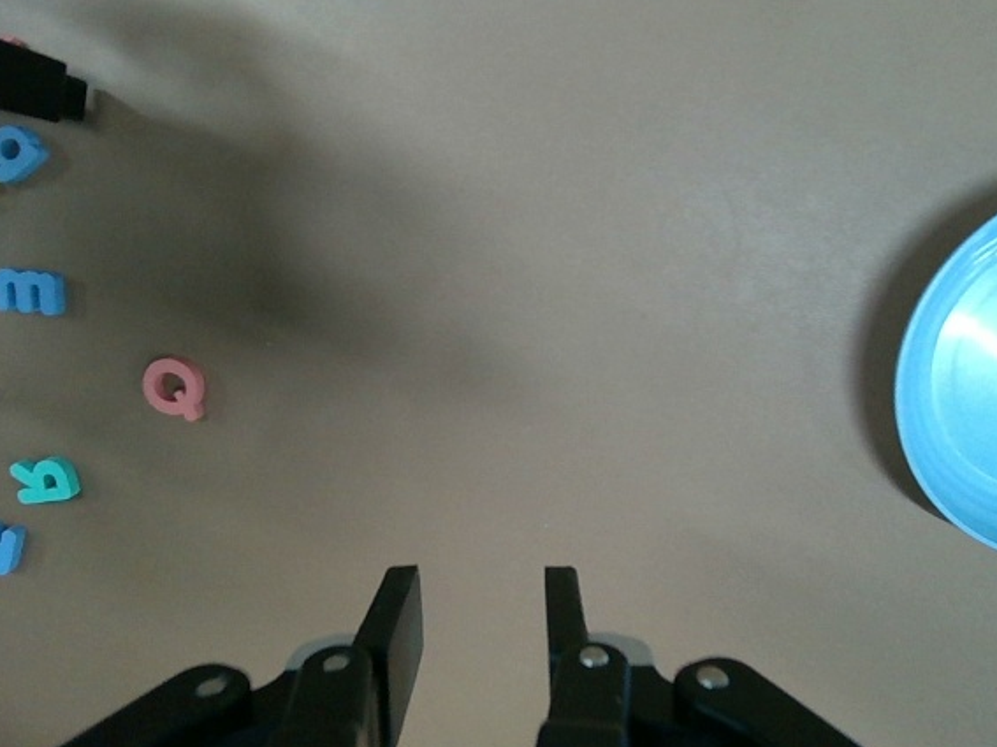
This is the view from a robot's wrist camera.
Q1. In the left-right direction, how far is the blue plate at <989, 398> from the fingers? No need to be exact.
A1. 25 cm right.

Q2. Distance the end effector must still advance to draw level with the blue plate at <989, 398>? No need to be exact.
A2. 18 cm.

Q3. Teleop question: on the wrist feed, do I drive up or down to aim at the blue plate at <989, 398>?
A3. Up.

